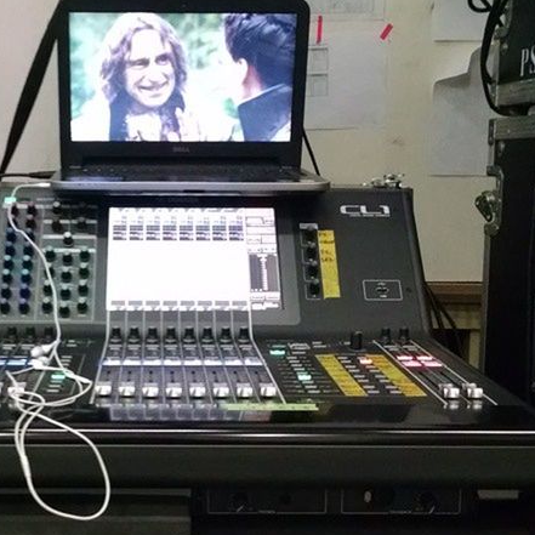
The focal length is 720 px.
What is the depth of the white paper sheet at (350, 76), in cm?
155.1
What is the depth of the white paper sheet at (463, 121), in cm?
154.6
